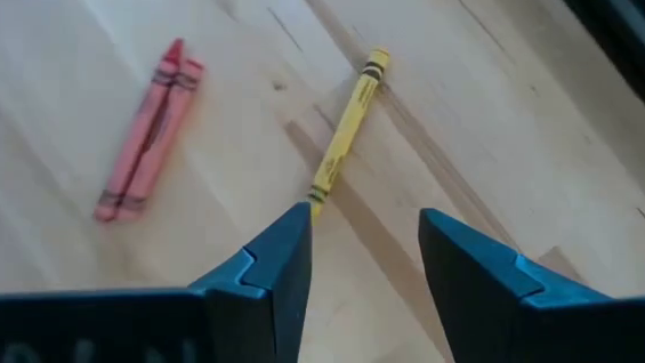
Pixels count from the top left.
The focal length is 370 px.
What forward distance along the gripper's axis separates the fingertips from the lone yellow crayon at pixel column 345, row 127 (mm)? Around 68 millimeters forward.
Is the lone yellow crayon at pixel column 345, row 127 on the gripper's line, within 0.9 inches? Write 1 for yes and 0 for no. 1
